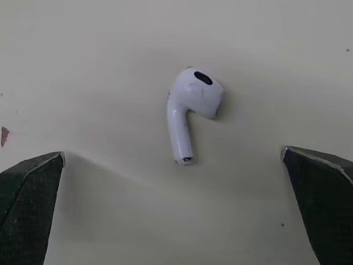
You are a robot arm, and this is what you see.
In this photo, does point (110, 106) lie less than 20 centimetres from the point the shot was taken from? Write 1 for yes and 0 for no.
=> 1
Depth estimate for the single earbud at (194, 100), please. (in cm) Roughly is fine. Spell it out.
=> Ten centimetres.
Depth reading at point (333, 182)? (in cm) Roughly is fine. Spell it out.
=> Eight centimetres.
